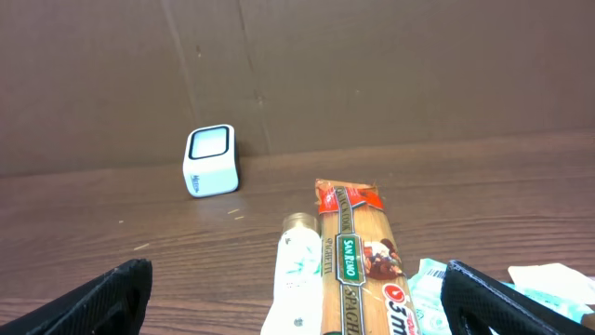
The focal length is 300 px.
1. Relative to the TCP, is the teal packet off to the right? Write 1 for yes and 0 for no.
1
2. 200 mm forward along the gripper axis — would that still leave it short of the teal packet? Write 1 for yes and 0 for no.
0
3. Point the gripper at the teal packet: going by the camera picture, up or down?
down
